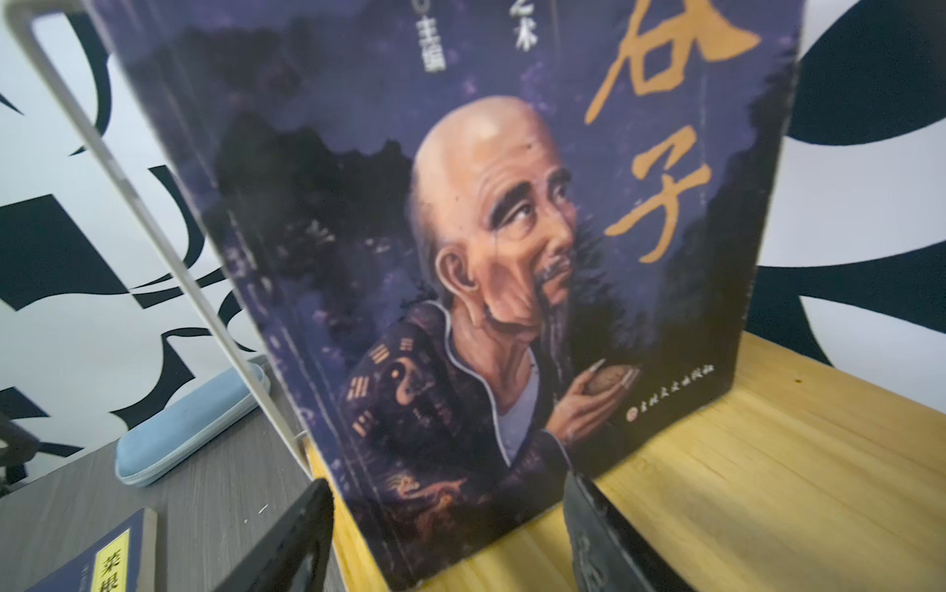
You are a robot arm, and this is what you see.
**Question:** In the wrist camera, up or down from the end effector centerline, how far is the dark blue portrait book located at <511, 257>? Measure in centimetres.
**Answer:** Should be 5.9 cm up.

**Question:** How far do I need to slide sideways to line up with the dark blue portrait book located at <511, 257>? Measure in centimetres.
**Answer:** About 1.6 cm right, I think.

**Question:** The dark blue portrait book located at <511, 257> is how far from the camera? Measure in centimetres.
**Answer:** 8.3 cm or so.

